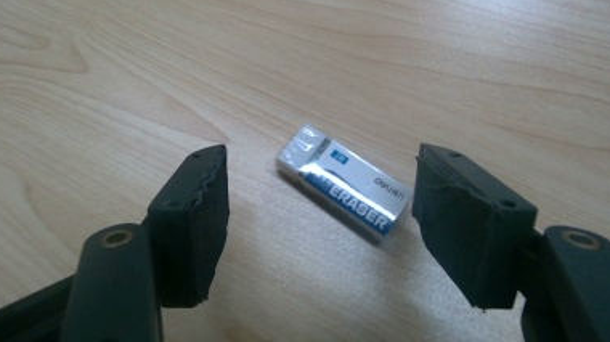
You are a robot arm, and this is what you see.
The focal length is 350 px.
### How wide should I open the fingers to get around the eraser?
Approx. 0.018 m

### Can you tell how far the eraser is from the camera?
Approx. 0.111 m

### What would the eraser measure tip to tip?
Approx. 0.043 m

